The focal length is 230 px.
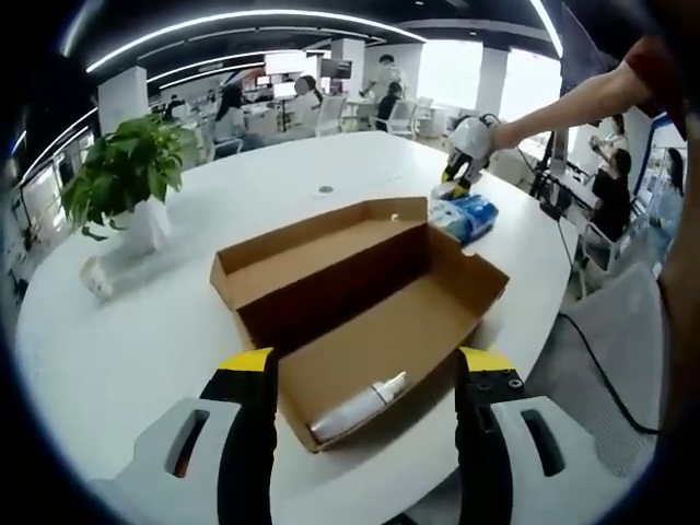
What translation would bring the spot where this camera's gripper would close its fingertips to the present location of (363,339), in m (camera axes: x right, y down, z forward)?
(0.007, 0.058, 0.159)

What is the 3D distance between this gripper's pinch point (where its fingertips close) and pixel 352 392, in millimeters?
149

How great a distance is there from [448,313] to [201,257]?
452 millimetres

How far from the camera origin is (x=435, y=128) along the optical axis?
440.9cm

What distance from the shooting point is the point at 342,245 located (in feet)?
1.169

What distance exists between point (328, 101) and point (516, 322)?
100.33 inches

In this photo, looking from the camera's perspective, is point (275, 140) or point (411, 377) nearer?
point (411, 377)

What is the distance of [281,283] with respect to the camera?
242 millimetres

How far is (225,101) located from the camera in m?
1.705

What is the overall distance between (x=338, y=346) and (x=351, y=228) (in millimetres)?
226

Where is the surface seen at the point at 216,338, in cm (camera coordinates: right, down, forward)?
(-20.0, 11.7, 26.3)

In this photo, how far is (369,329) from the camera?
295mm

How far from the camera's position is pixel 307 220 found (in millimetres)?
393

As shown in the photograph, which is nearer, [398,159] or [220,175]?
[220,175]

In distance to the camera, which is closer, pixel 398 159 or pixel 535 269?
pixel 535 269

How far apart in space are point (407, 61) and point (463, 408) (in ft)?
22.152

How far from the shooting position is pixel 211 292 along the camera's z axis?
32.1cm

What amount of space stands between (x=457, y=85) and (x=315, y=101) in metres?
3.872

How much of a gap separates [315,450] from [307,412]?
9.0 centimetres

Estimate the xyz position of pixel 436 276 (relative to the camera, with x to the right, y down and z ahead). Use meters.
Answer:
(0.124, 0.035, 0.360)

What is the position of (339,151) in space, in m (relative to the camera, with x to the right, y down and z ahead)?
(-0.082, -0.412, 0.866)

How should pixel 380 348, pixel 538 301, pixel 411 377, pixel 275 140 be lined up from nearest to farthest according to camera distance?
1. pixel 411 377
2. pixel 380 348
3. pixel 538 301
4. pixel 275 140

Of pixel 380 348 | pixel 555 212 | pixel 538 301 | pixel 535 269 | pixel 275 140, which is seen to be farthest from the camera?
pixel 275 140

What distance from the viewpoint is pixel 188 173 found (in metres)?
0.736

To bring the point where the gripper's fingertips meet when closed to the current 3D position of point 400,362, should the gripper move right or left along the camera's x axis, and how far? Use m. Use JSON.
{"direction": "right", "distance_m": 0.052}

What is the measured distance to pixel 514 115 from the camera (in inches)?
128.50

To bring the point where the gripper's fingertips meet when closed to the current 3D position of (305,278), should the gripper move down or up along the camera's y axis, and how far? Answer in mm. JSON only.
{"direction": "up", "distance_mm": 25}
